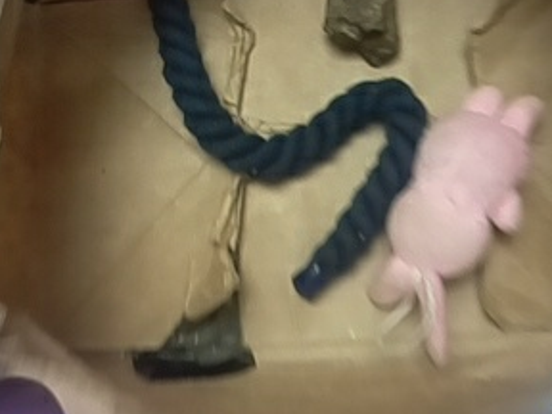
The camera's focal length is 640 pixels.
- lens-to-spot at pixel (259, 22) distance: 27 cm
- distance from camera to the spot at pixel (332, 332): 26 cm
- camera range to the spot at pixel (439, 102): 26 cm
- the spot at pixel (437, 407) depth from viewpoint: 22 cm
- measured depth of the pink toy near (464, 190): 23 cm
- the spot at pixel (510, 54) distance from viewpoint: 26 cm
